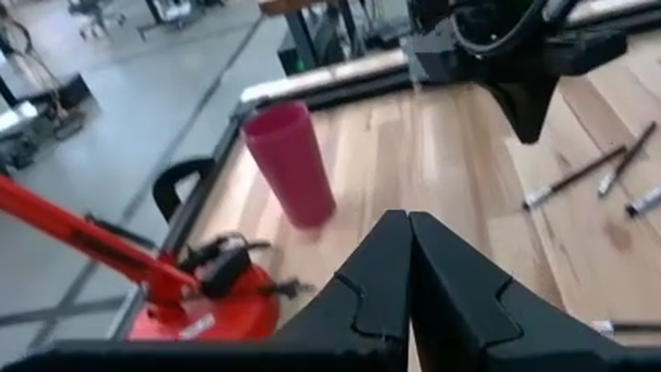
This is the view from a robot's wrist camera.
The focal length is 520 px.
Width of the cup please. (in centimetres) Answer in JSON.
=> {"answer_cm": 7}
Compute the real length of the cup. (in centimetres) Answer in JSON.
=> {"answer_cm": 14}
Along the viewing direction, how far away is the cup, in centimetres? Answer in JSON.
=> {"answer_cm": 53}
